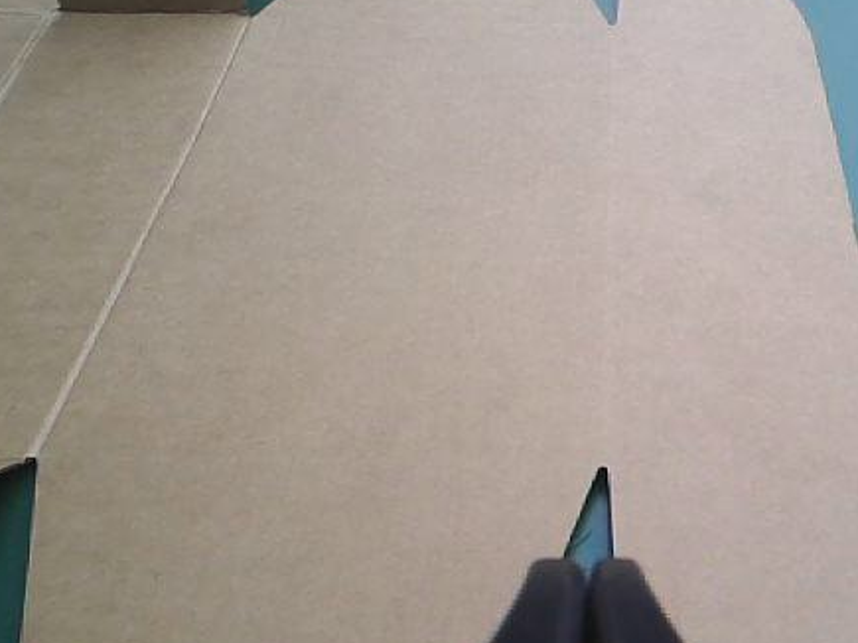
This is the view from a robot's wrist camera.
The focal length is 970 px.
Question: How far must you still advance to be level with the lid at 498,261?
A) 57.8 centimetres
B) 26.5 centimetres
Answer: B

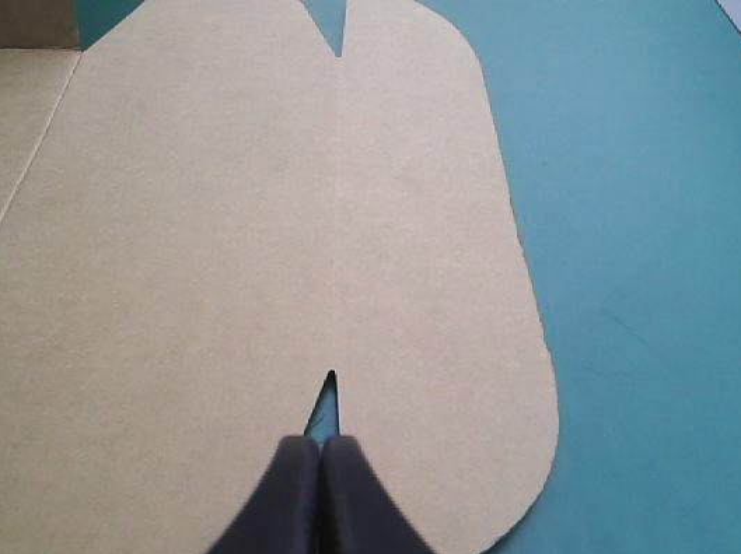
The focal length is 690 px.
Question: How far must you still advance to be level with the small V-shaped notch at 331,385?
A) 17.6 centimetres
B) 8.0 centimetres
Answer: A

